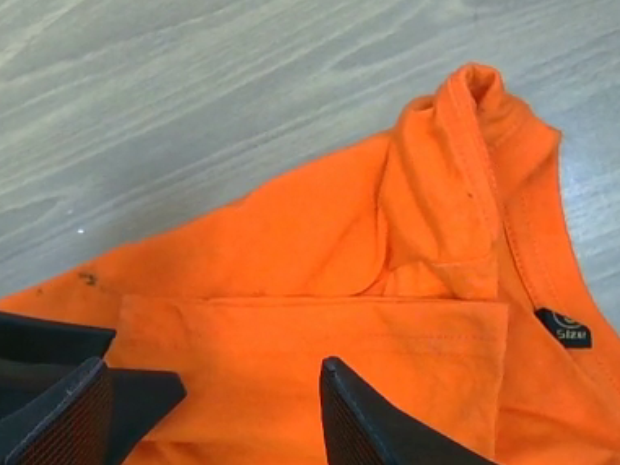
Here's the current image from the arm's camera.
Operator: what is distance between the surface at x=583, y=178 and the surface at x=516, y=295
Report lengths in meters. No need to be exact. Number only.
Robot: 0.05
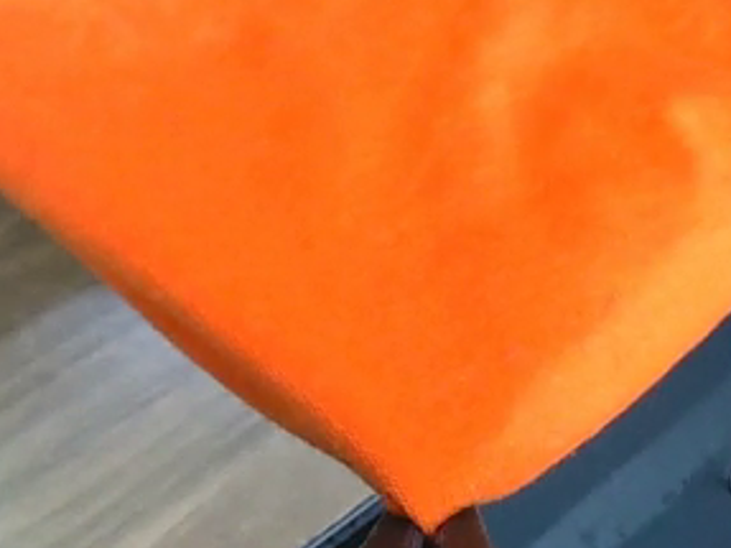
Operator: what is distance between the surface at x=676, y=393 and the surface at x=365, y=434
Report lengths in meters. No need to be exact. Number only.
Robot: 0.23
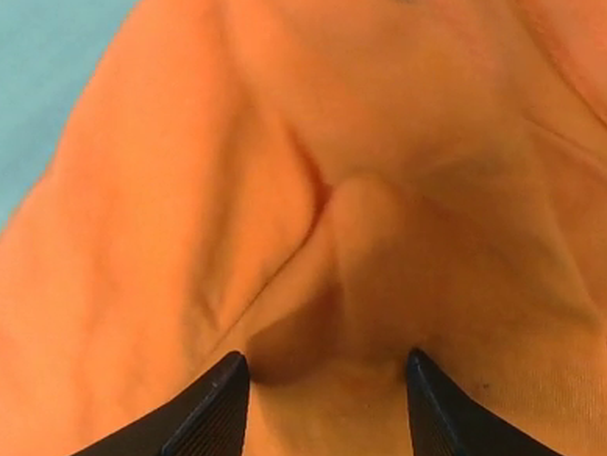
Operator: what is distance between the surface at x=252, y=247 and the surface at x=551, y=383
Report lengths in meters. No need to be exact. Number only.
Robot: 0.08
